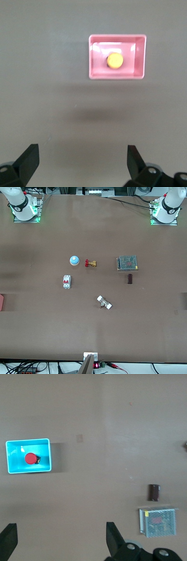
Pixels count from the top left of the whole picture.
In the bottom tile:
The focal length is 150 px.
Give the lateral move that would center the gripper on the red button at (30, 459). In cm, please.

It comes to 12.9 cm to the left.

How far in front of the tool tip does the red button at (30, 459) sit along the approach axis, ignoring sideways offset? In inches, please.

Still 13.4 in.

